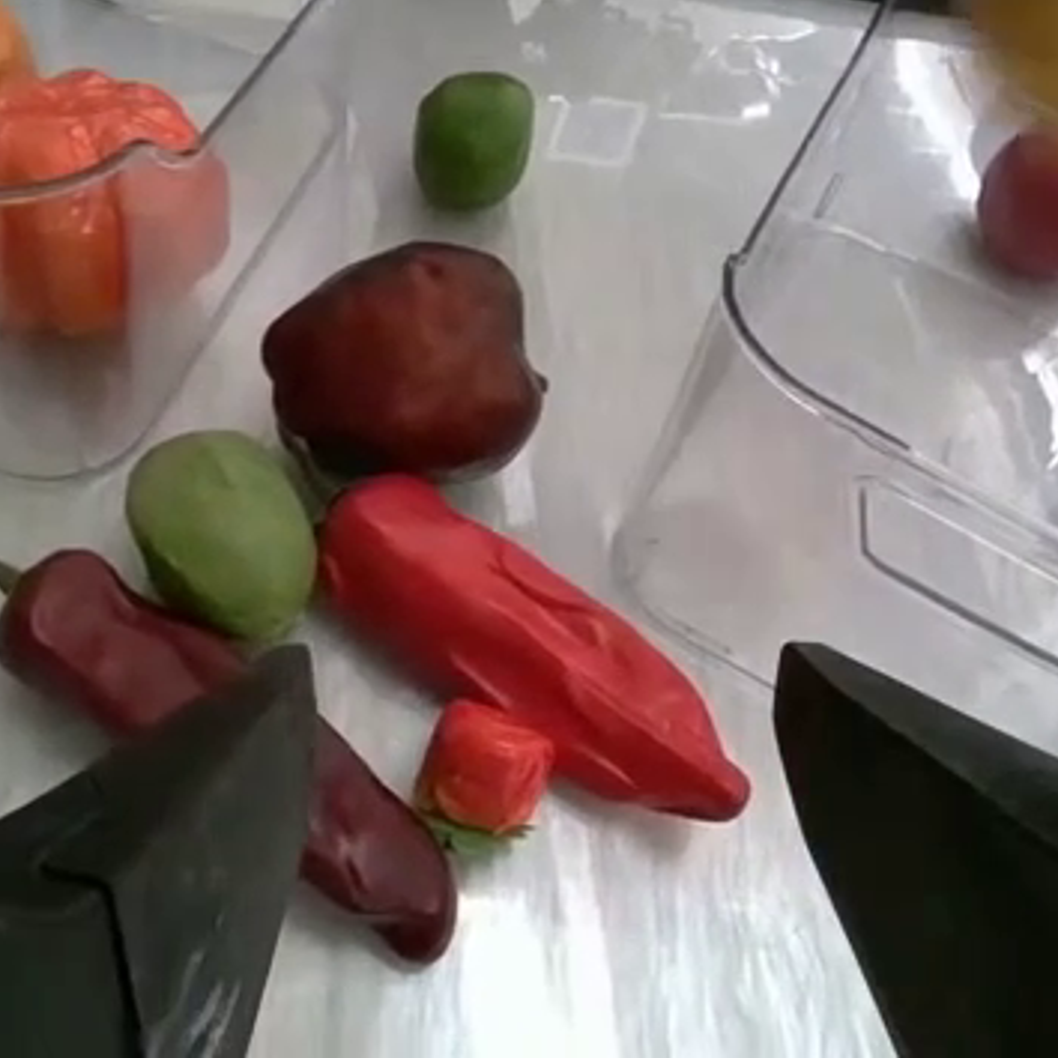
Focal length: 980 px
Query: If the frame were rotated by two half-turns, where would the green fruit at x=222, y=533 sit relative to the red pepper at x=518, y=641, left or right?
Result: left
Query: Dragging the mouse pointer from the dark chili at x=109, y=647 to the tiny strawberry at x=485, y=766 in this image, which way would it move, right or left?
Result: right
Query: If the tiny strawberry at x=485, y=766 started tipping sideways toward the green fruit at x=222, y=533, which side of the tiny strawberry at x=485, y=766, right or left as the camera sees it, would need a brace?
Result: left
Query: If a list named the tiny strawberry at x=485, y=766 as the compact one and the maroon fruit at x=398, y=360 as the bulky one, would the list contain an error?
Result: no
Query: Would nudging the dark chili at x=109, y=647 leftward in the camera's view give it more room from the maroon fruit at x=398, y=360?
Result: yes
